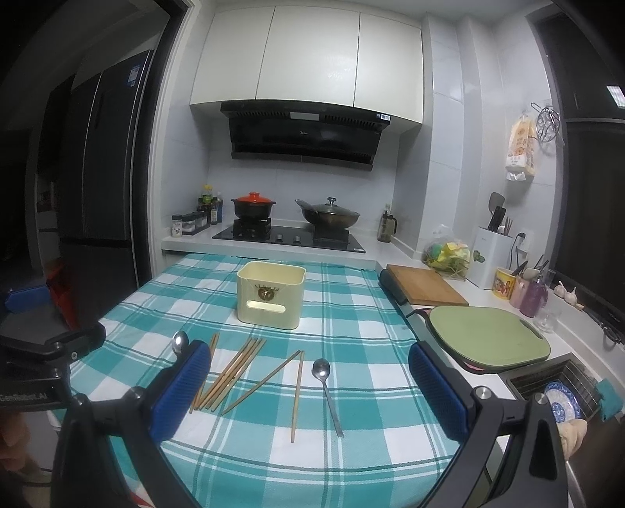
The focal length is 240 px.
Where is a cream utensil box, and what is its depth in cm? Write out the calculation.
Position in the image: (270, 290)
Endpoints: (237, 290), (302, 299)
Span in pixels = √((302 - 237)² + (299 - 290)²) = 66 px
Actual span ≈ 15.7 cm
Distance = focal length × actual span / span in pixels = 240 × 15.7 / 66 = 57.1 cm
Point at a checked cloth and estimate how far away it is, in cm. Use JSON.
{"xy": [239, 459], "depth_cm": 24.5}
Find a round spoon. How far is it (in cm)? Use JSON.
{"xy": [320, 367], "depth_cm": 43.8}
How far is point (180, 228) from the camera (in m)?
1.058
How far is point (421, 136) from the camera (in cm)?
102.4
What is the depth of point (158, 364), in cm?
38.7
